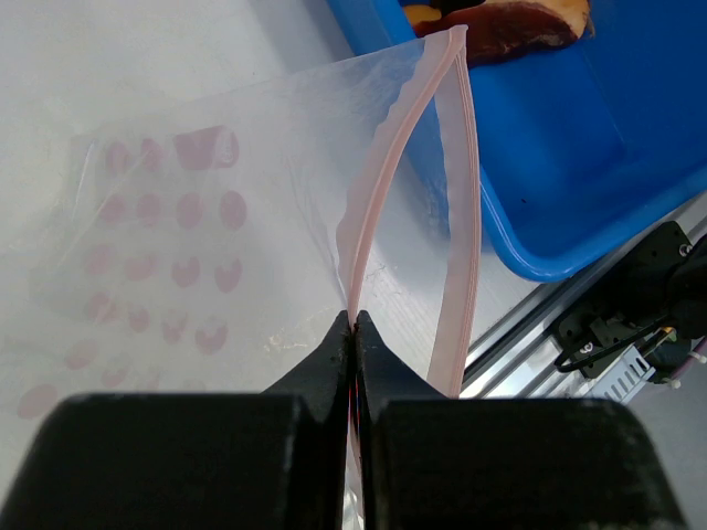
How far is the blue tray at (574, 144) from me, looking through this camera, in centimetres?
46.0
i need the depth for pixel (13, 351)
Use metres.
0.320
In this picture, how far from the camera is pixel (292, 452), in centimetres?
3.7
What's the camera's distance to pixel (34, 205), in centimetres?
33.4
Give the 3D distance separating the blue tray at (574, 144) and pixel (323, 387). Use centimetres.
47.3
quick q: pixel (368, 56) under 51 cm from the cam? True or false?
true
